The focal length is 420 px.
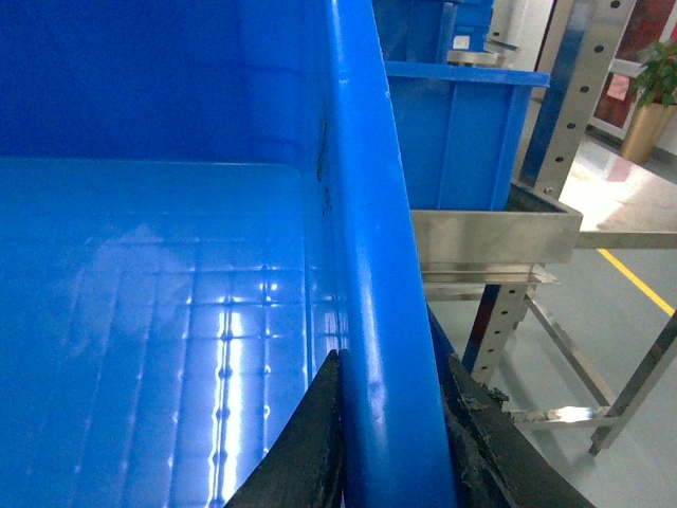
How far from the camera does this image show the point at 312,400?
7.7 cm

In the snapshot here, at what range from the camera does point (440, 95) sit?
417mm

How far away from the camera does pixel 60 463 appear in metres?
0.199

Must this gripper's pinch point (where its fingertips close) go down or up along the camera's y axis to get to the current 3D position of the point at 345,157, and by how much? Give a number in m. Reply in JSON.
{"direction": "up", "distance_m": 0.048}

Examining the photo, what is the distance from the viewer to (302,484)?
0.206 ft

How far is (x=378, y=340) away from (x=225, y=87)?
8.22 inches

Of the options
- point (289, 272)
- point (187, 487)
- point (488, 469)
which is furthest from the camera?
point (289, 272)

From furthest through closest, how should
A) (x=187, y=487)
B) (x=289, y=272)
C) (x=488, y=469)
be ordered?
(x=289, y=272)
(x=187, y=487)
(x=488, y=469)

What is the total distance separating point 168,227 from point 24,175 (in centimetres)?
10.3

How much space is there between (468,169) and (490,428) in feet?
1.450

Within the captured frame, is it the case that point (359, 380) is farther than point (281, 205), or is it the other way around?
point (281, 205)

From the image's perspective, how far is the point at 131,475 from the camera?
0.199 m

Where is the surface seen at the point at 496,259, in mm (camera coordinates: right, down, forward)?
(196, -5, 547)

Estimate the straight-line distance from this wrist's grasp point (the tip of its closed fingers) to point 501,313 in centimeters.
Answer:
65.7

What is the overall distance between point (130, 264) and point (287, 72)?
0.145 m

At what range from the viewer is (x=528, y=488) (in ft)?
0.205

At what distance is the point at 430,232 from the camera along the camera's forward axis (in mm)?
460

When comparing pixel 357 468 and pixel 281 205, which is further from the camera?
pixel 281 205

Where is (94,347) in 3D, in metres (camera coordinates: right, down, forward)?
(-0.134, 0.045, 0.228)

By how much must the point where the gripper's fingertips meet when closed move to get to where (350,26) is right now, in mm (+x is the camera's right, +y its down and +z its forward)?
(-7, -94, 26)

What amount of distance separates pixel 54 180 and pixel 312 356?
20.4 centimetres

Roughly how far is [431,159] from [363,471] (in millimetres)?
401

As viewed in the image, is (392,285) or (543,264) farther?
(543,264)

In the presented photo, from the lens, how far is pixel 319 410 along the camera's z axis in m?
0.075

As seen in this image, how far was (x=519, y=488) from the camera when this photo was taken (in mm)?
63

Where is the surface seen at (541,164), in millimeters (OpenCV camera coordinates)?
(272, -137, 587)

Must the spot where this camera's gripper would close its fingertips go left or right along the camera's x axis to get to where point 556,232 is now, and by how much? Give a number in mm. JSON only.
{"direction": "right", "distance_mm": 264}
